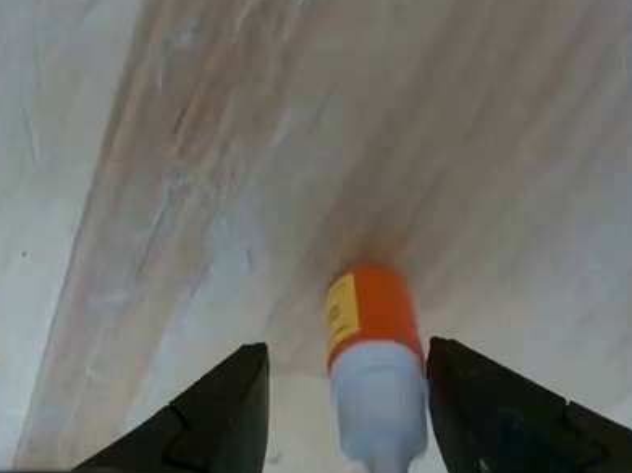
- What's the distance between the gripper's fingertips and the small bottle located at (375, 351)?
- Approximately 1.5 centimeters.
